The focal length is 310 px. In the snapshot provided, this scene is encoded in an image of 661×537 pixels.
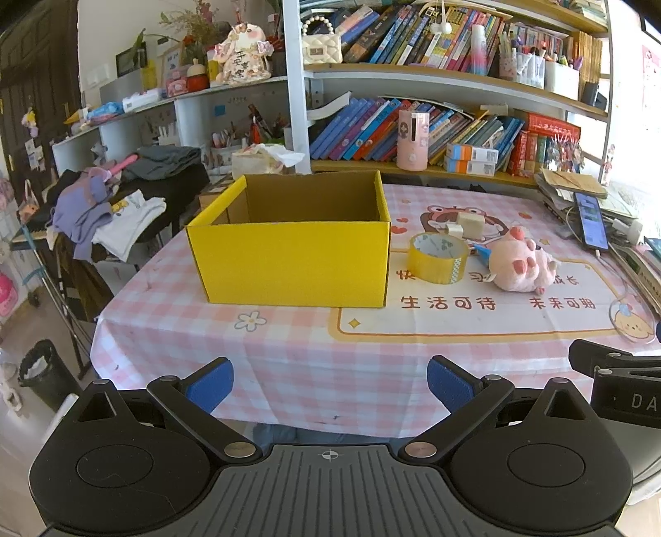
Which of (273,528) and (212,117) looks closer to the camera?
(273,528)

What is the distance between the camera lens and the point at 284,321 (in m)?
0.37

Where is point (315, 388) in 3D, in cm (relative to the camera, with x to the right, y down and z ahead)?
(-2.2, 12.8, 37.2)

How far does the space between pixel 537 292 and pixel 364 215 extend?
314 millimetres

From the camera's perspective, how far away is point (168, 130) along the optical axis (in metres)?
0.88

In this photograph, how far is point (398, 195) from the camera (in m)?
0.71

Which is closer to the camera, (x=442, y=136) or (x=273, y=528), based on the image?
(x=273, y=528)

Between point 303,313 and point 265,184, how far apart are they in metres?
0.26

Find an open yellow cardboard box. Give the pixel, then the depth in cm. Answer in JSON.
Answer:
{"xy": [288, 260], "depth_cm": 35.0}

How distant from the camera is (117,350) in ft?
1.37

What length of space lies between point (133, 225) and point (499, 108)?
3.522 ft

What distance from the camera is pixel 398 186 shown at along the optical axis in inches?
30.29

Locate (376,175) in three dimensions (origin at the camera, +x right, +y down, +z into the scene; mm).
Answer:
(70, -177, 470)

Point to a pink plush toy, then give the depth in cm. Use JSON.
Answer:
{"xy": [521, 264], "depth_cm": 34.9}

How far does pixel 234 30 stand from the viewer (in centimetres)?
56.6

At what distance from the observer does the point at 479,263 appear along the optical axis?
1.516ft

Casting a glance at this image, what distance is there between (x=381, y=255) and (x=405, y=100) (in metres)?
0.64

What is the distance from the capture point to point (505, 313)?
0.36 metres

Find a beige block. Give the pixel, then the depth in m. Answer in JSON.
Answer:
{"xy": [469, 225], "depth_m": 0.517}

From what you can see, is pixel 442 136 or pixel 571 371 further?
pixel 442 136
